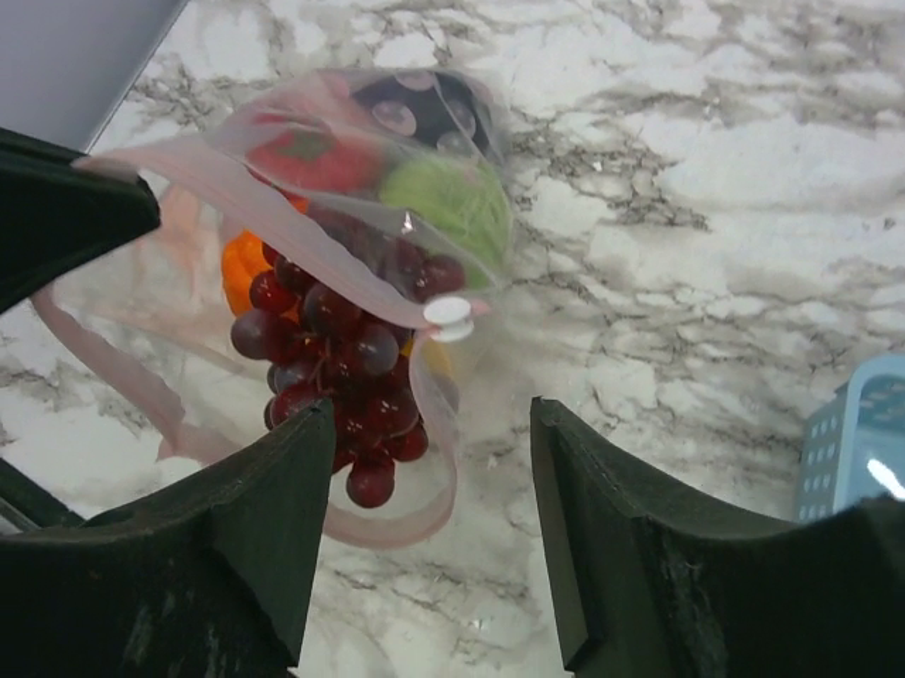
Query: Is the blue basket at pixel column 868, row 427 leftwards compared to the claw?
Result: No
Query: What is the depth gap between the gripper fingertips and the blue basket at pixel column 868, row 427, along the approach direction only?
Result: Approximately 8.1 centimetres
